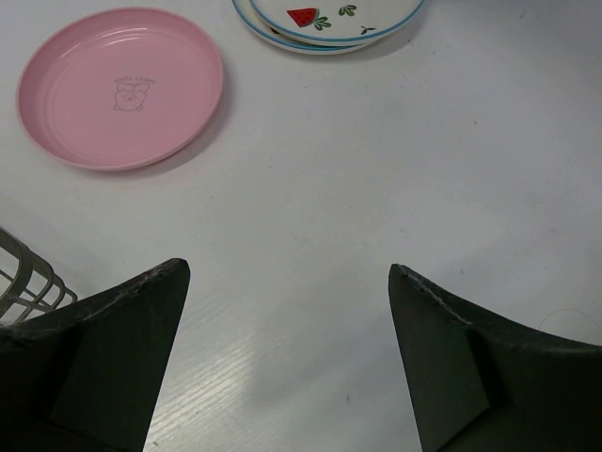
What is the depth value of the pink plate at (119, 87)? Measure in centimeters. -> Maybe 38.2 centimetres.
i need the depth for the surface at (277, 102)
Measure in centimeters. -> Looks like 38.5 centimetres.
Q: distance between the pink plate at (119, 87) and the surface at (277, 102)? Measure in centimeters. -> Straight line: 16.6 centimetres.
